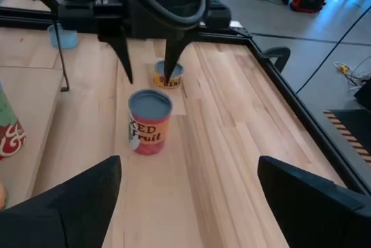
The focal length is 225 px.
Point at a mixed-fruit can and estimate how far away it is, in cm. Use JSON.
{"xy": [150, 122], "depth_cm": 31.1}
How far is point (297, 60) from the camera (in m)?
2.592
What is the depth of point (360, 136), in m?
1.820
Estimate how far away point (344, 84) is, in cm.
236.6
